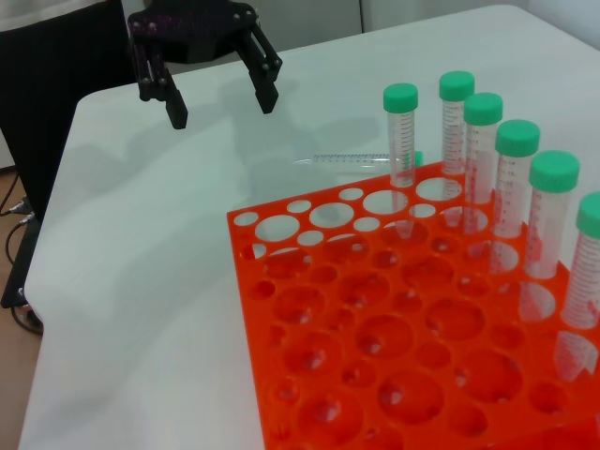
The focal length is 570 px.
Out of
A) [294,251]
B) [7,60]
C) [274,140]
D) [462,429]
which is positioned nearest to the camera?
[462,429]

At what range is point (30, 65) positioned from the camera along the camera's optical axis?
1.05m

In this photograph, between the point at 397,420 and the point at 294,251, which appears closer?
the point at 397,420

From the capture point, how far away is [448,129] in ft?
1.19

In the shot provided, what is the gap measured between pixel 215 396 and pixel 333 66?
49.1 cm

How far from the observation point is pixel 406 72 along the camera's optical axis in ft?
2.21

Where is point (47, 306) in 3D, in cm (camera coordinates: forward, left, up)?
(42.7, 19.3, -5.9)

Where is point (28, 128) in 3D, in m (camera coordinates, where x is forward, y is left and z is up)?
(1.112, 0.539, 0.189)

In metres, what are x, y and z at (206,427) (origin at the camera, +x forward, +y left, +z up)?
(0.327, 0.057, -0.115)

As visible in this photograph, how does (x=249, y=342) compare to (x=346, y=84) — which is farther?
(x=346, y=84)

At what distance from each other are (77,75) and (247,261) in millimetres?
924

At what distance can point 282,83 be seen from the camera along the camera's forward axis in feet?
2.27

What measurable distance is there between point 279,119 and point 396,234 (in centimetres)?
30.9

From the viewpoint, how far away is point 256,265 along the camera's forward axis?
338 mm

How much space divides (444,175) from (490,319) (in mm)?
126

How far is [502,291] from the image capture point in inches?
11.90

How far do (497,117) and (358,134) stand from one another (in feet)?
0.86

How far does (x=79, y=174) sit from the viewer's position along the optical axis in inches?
22.71

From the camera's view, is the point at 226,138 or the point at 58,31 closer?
the point at 226,138

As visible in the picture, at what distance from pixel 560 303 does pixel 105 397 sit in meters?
0.27

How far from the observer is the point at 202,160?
569 mm

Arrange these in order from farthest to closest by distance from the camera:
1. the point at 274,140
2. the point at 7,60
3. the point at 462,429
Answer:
the point at 7,60 > the point at 274,140 > the point at 462,429

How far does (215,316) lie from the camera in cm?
39.6
